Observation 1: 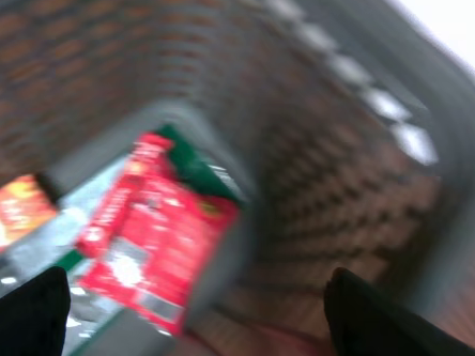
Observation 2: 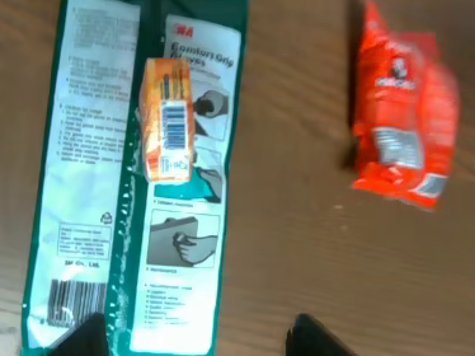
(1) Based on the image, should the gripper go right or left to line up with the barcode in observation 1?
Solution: left
